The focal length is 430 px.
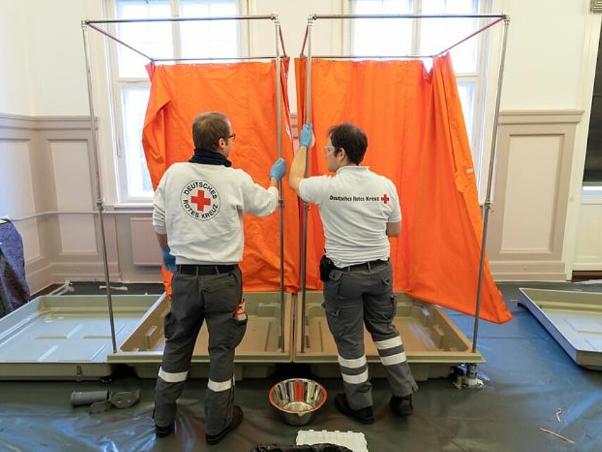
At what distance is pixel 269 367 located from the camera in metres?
2.19

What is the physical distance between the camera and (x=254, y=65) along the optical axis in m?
2.50

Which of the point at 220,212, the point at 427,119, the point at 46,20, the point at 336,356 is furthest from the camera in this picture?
the point at 46,20

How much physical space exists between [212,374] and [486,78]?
3.05 metres

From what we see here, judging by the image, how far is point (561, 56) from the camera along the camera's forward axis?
11.1ft

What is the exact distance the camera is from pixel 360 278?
175cm

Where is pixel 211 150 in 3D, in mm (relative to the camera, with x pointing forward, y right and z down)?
(1614, -337, -282)

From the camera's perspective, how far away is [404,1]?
11.3ft

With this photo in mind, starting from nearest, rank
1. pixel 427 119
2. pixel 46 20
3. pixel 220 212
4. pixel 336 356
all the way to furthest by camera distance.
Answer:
1. pixel 220 212
2. pixel 336 356
3. pixel 427 119
4. pixel 46 20

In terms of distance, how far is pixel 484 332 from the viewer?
2745 millimetres

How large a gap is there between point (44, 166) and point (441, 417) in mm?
3416

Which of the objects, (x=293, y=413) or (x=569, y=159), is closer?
(x=293, y=413)

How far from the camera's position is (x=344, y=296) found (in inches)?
69.9

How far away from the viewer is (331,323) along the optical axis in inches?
73.2

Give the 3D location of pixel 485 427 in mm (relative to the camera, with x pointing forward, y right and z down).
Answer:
(1859, 781, 853)

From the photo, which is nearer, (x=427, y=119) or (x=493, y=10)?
(x=427, y=119)

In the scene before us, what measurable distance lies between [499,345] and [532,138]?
1.80 metres

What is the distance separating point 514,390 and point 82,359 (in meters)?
2.23

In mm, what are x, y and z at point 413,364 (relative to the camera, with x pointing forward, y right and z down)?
(2122, 543, 670)

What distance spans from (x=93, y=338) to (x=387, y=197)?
76.5 inches

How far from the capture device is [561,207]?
3.58m

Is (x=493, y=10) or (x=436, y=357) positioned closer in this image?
(x=436, y=357)

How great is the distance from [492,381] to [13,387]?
2397 mm
